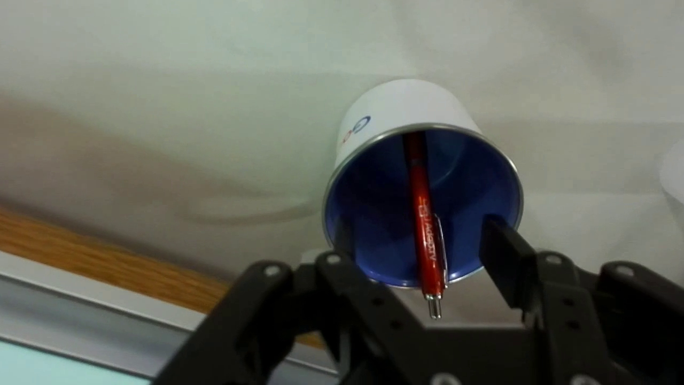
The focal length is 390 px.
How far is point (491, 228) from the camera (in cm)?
15.6
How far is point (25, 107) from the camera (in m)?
0.25
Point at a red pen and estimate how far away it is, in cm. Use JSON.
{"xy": [425, 225], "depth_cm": 20.6}
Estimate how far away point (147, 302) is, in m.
0.20
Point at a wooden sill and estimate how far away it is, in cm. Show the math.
Location: (106, 262)
Endpoints: (103, 282), (115, 246)
Size in pixels = sqrt((115 - 103)^2 + (282 - 246)^2) = 38 px
Actual size: about 2.0 cm
Depth = focal length * actual size / size in pixels = 390 * 2.0 / 38 = 20.5 cm
